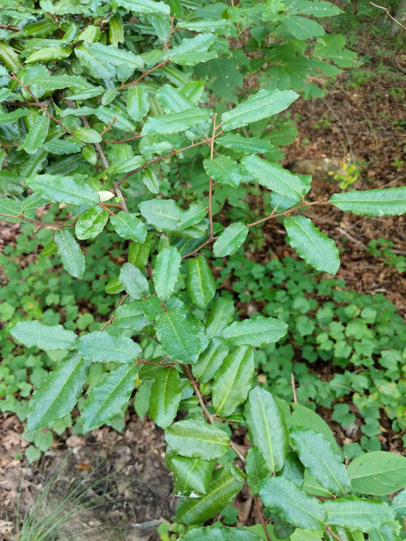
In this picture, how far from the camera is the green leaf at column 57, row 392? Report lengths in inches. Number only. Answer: 14.3
